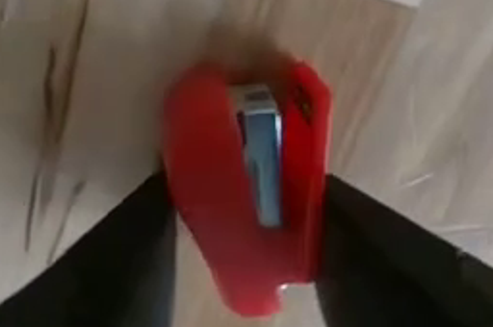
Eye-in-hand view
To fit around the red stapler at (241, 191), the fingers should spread 2 cm.
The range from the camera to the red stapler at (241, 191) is 9 cm.
